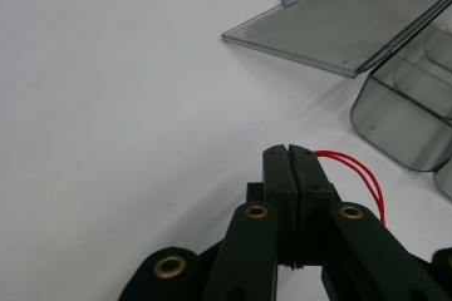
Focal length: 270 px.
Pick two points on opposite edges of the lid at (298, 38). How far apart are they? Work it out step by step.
Actual size ≈ 13.9 cm
Opposite edges: (224, 38), (409, 38)
Size in the image = 409 - 224 = 185 px
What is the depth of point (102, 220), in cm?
14.1
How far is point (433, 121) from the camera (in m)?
0.190
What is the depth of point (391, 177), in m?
0.171
